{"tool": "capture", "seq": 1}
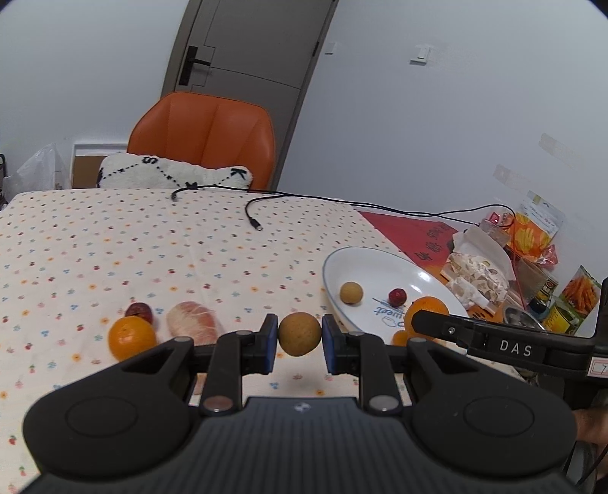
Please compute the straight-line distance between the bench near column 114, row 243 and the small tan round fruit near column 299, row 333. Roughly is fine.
11 in.
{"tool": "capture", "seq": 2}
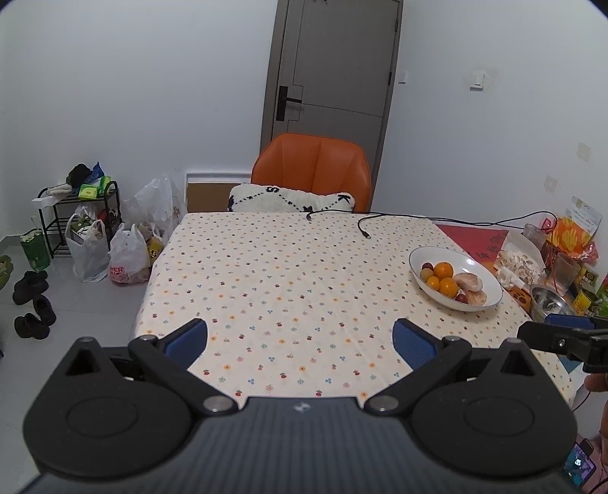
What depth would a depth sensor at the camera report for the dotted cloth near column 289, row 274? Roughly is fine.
19 in.
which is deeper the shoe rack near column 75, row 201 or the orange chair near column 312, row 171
The shoe rack.
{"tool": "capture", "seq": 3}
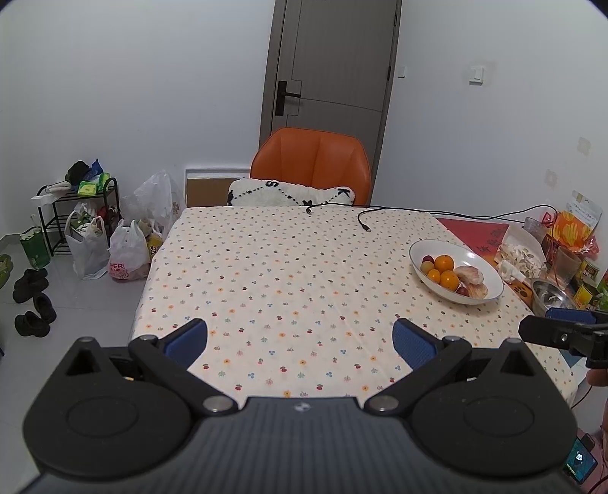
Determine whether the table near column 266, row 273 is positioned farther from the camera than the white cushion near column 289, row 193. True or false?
False.
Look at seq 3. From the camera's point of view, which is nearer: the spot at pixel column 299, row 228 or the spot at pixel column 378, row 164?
The spot at pixel column 299, row 228.
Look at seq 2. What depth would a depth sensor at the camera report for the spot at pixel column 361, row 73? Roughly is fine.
64 in.
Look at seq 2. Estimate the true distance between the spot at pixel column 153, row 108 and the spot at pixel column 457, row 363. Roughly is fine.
77 in.
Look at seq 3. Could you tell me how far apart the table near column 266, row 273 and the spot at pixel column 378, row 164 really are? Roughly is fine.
71 in.
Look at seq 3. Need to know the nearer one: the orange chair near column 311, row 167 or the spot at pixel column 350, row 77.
The orange chair near column 311, row 167.
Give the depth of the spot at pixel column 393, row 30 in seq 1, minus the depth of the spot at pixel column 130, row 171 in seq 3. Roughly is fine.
-24 in.
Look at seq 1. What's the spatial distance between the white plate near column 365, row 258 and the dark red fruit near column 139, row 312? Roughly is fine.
11 in.
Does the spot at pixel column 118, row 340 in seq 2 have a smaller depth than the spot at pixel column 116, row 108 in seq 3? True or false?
True.
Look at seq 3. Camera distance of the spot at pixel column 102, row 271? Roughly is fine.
57 in.
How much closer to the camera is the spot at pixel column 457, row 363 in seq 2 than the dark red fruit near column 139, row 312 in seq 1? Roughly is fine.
5 in.
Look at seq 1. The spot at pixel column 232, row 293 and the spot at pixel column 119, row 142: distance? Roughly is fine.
60 in.
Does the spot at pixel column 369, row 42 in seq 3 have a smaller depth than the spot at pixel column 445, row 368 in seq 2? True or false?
False.
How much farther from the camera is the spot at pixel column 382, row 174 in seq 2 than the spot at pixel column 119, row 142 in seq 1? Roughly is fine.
28 in.
